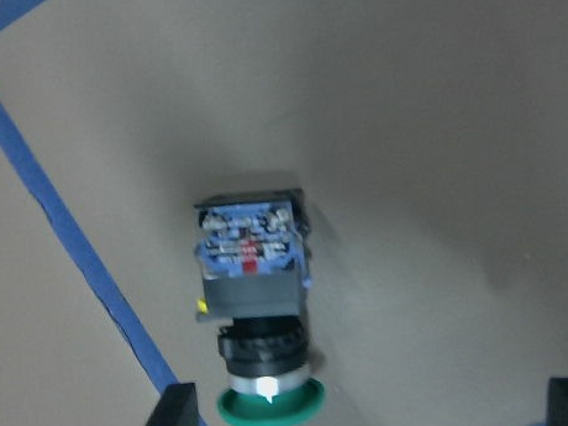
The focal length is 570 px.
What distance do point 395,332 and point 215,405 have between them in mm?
77

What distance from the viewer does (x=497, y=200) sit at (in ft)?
0.655

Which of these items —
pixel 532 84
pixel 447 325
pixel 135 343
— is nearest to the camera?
pixel 532 84

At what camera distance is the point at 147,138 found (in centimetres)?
21.3

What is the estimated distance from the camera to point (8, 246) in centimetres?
23.0

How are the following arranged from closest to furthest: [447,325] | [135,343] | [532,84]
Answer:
1. [532,84]
2. [447,325]
3. [135,343]

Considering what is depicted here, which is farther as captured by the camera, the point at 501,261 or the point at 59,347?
the point at 59,347

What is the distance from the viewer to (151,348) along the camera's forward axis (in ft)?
0.756

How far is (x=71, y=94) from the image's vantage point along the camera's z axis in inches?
8.43

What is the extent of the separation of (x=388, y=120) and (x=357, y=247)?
0.048 m

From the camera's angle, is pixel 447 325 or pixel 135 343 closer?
pixel 447 325

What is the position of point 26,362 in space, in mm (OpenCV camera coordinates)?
(-102, 60, 239)

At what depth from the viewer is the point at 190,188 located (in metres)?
0.215

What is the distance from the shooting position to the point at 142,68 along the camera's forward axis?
208 millimetres

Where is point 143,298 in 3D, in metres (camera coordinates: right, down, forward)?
(-0.054, 0.033, 0.227)

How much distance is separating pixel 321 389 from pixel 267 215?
2.61 inches

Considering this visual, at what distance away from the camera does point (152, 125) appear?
0.212 metres

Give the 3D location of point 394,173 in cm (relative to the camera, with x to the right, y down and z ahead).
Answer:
(4.0, -1.4, 20.3)

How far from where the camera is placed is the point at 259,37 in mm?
200

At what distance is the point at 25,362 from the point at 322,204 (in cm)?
13.6

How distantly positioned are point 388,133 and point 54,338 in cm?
15.3

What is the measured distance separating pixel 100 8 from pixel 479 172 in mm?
147
